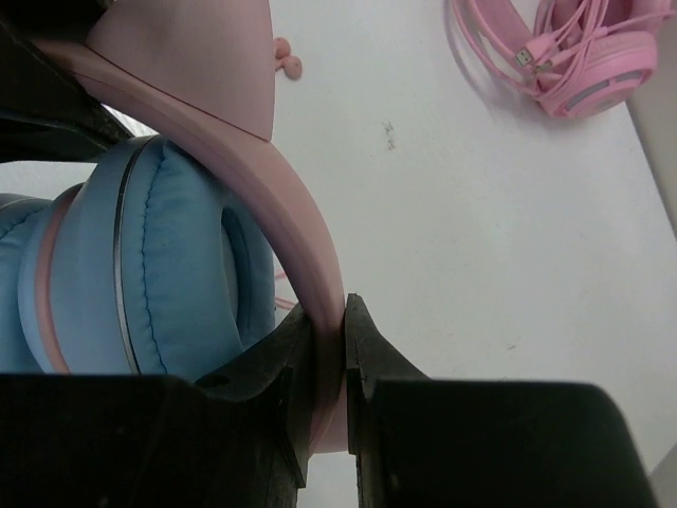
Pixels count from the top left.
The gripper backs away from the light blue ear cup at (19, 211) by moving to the right.
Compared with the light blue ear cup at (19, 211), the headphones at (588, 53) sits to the right in the photo.
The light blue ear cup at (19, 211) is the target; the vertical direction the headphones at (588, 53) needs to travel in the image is down.
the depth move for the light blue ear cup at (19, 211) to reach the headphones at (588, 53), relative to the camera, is farther
